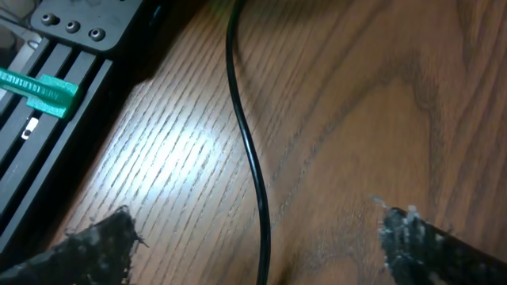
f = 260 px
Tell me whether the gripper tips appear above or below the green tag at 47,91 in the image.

Below.

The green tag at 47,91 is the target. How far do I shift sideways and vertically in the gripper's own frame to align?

Left by 11.9 cm; up by 3.6 cm.

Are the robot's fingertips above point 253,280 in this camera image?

Yes.

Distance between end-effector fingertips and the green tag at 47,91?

Approximately 14.5 cm.

